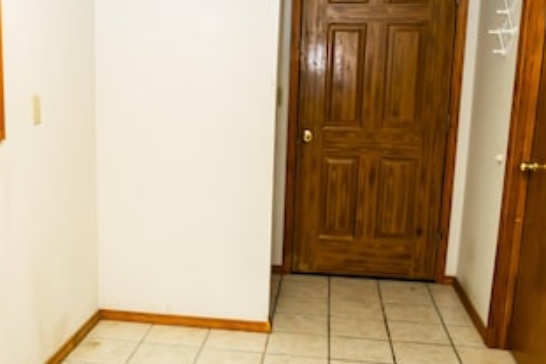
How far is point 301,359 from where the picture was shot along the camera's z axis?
130 inches

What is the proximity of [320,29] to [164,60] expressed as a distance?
138cm

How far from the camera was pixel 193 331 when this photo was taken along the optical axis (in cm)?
359

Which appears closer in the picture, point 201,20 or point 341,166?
point 201,20

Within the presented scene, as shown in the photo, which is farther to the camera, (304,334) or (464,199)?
(464,199)

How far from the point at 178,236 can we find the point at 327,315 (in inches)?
39.1

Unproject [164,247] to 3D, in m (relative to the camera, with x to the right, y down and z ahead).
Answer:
(-0.57, 0.34, 3.60)

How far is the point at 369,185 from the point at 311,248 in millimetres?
566

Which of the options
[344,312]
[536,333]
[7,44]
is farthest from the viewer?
[344,312]

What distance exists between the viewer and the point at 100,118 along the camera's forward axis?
350 centimetres

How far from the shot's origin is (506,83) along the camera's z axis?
3670 mm

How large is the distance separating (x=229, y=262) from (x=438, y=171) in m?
1.70

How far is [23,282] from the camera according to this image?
8.69 ft

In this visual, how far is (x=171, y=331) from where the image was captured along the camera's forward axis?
3.57m

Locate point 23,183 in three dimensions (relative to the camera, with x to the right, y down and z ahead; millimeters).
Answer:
(-980, 5, 2637)

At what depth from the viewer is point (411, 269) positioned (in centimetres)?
471

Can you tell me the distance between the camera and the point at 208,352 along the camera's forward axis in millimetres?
3319

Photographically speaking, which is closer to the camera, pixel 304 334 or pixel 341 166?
pixel 304 334

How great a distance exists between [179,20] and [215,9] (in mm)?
180

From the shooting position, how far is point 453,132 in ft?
14.9

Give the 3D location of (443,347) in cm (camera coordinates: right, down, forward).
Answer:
(84, 83, 356)

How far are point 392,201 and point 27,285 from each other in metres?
2.65

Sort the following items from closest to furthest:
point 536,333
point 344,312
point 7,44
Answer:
point 7,44 < point 536,333 < point 344,312
